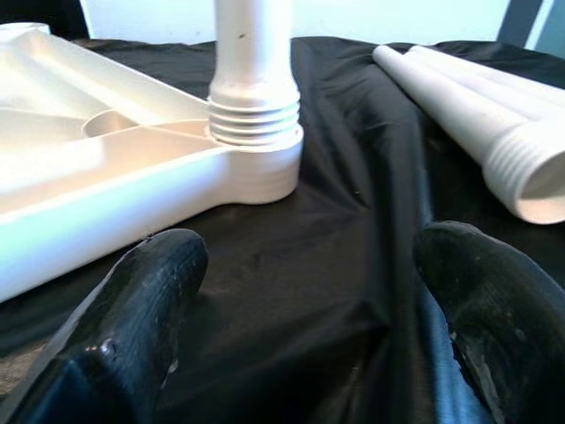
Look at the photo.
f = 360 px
The depth of the surface at 139,226 is 6.0 inches.
The distance between the camera and the threaded corner joint at 258,174 comes out to 7.2 inches.
Depth-wise, of the loose legs at 530,173 and the surface at 244,343, the nearer is the surface at 244,343.
Seen from the camera, the black cloth at 335,266 lies at a depth of 5.4 inches.
The range from the camera to the surface at 291,237 is 6.2 inches.
